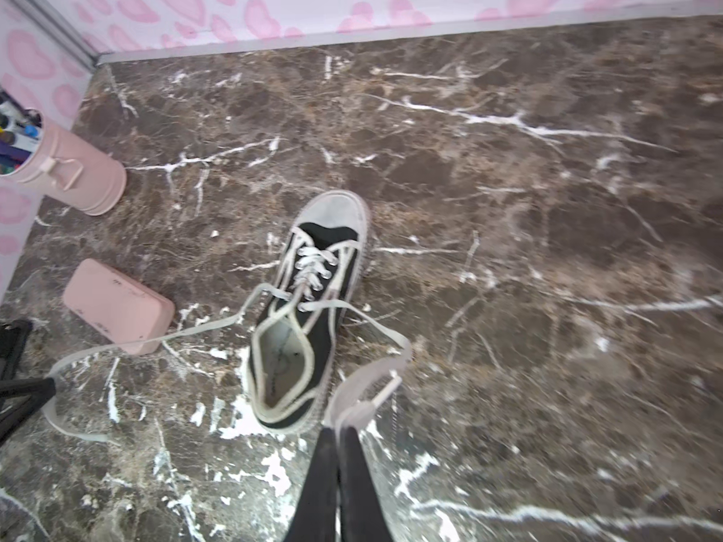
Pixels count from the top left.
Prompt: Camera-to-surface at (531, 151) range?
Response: Depth: 13.7 inches.

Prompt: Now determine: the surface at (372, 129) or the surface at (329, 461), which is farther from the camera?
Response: It would be the surface at (372, 129).

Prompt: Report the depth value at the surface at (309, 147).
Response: About 15.9 inches.

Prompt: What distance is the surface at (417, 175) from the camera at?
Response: The camera is 14.4 inches from the surface at (417, 175).

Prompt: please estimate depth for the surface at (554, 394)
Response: Maybe 11.4 inches.

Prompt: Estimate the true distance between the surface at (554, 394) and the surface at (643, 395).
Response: 2.6 inches

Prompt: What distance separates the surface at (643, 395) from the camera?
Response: It's roughly 11.0 inches from the lens.

